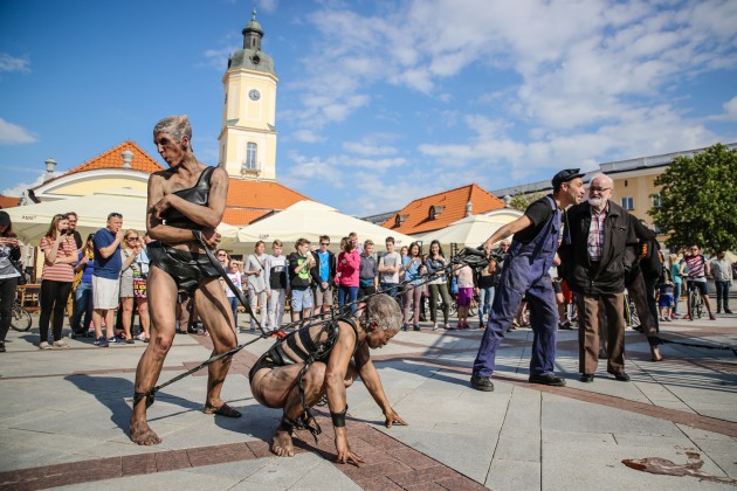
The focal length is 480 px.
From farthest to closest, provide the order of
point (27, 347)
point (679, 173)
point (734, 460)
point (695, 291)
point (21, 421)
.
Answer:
1. point (679, 173)
2. point (695, 291)
3. point (27, 347)
4. point (21, 421)
5. point (734, 460)

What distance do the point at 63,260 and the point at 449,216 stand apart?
118 feet

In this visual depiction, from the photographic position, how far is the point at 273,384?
2900 mm

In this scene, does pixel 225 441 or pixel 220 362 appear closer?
pixel 225 441

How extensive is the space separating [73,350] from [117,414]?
4333 millimetres

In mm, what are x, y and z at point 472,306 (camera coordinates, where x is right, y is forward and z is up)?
(3455, 15898, -2049)

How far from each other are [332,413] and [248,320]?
1112 cm

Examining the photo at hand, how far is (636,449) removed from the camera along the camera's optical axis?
2.82 metres

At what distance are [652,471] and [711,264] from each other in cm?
1563

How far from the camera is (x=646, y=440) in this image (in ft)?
9.81

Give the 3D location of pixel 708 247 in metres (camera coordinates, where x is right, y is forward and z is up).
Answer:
(26.30, 36.88, -0.14)

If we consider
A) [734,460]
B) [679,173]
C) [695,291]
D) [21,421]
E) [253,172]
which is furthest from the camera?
[253,172]

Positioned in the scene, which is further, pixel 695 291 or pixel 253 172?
pixel 253 172

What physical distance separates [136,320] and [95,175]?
674 inches

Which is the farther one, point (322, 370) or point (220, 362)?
point (220, 362)

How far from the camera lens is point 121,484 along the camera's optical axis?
2.28 metres

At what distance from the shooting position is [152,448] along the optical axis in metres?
2.81

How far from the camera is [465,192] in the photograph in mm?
42344

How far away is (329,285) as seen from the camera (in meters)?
11.3

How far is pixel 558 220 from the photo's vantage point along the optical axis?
4.77m

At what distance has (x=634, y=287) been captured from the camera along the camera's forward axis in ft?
20.4

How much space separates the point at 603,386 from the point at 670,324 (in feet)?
27.9

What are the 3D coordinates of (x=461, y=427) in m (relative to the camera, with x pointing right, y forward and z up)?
(0.64, 3.28, -1.25)
